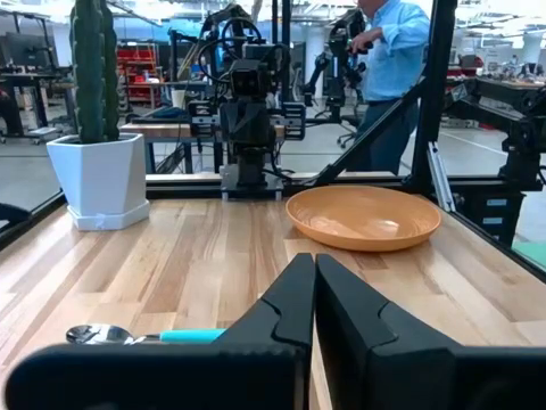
The distance of the surface at (66, 295) from the surface at (507, 359) is about 492 mm.
The distance of the surface at (27, 387) from the surface at (259, 228) is about 596 mm.
The distance of the surface at (1, 42) from the surface at (512, 60) is about 6005 mm.
Seen from the camera, the surface at (507, 359) lies at a depth of 34 mm.
In this image, the depth of the surface at (271, 158) is roughly 793 mm.
